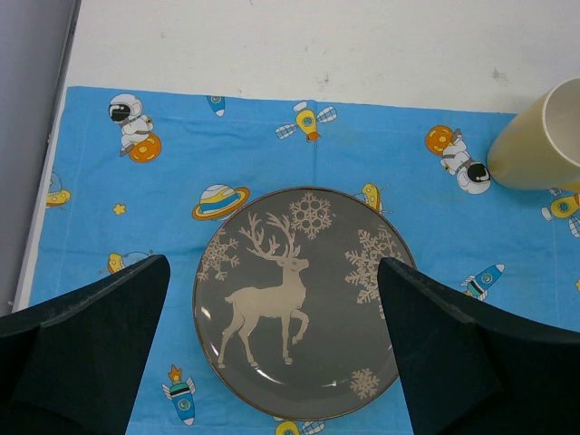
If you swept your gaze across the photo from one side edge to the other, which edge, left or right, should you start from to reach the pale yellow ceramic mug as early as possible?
right
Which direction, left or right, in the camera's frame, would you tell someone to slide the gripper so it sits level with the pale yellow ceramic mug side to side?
right
